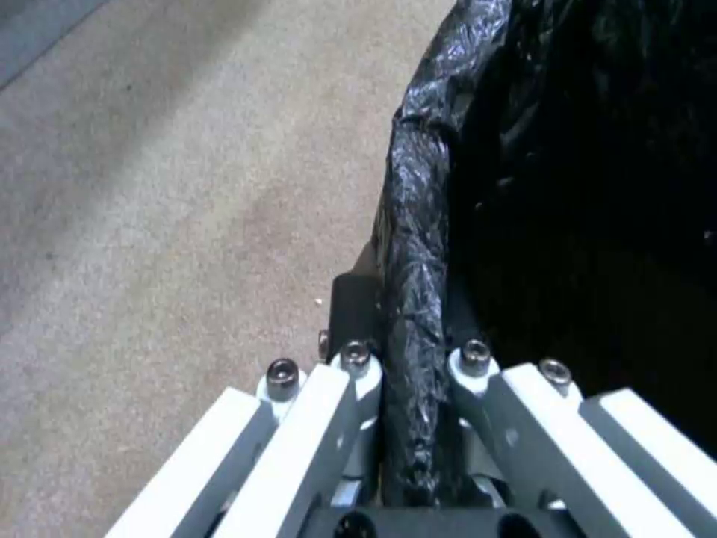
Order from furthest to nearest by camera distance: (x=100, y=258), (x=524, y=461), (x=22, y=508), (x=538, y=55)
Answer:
(x=100, y=258) → (x=22, y=508) → (x=538, y=55) → (x=524, y=461)

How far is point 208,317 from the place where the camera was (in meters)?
0.342

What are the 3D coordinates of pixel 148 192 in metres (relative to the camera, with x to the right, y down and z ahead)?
(-0.216, -0.057, 0.368)

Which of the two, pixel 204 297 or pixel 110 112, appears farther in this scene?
pixel 110 112

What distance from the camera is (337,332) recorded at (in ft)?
0.338

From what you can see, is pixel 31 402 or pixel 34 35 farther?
pixel 34 35

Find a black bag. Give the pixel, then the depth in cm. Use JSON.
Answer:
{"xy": [418, 246], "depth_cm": 10.6}

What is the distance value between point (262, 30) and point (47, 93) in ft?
0.786

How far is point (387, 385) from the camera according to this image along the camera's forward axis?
9.5 cm

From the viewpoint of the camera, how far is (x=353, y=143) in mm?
425

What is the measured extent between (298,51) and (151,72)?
0.559 feet

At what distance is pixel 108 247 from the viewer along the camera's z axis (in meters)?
0.346

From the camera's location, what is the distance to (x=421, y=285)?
0.102 meters

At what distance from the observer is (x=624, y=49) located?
0.528ft

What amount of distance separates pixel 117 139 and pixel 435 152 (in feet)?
1.282

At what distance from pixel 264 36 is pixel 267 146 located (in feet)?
0.411

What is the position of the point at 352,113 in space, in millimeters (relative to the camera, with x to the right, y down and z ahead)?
(-8, -139, 437)

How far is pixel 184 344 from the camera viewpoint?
33.2 centimetres
